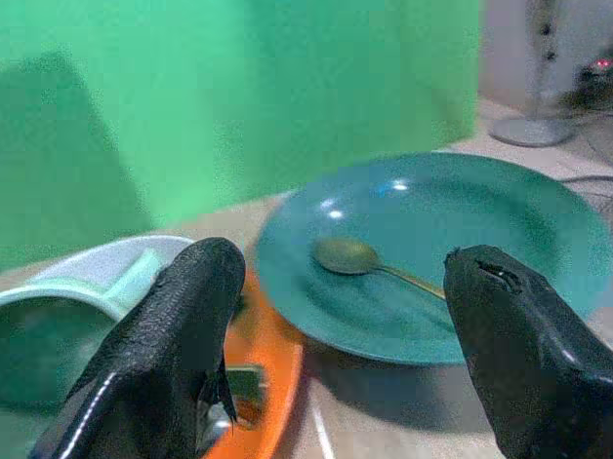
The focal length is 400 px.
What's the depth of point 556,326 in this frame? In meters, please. approximately 0.064 m
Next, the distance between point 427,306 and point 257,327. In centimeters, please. approximately 10.6 cm
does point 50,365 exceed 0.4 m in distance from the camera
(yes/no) no
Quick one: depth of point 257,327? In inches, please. approximately 9.7 in
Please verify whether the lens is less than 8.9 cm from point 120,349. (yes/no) yes
